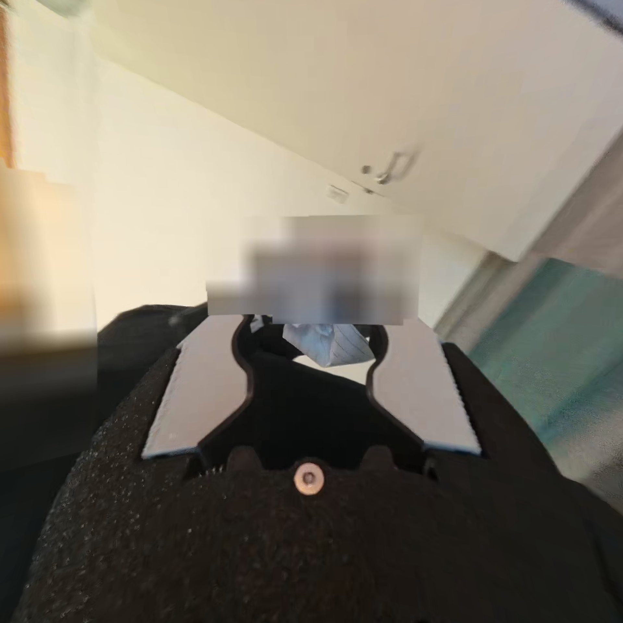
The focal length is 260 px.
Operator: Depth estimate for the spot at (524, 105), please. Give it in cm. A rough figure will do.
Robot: 117 cm.
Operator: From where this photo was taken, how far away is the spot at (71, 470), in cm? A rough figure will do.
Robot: 18 cm.
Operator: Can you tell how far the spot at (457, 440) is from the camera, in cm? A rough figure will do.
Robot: 6 cm.
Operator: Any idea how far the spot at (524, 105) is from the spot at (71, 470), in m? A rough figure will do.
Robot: 1.81 m.
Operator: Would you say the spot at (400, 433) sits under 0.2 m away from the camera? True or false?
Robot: True.
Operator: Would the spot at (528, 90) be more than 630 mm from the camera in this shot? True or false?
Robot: True.
